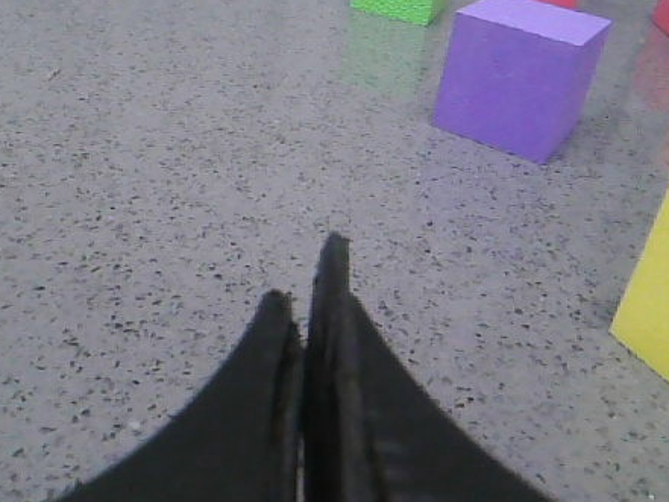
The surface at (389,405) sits 3.2 inches from the camera.
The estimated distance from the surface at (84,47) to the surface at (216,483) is 14.9 inches.
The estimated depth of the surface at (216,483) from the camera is 2.5 inches.
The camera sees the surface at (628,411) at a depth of 8.7 inches.
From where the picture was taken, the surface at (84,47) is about 15.6 inches away.
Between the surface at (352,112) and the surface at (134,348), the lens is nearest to the surface at (134,348).
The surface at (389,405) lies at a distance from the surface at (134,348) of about 5.7 inches.
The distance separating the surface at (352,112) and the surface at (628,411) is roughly 8.1 inches.
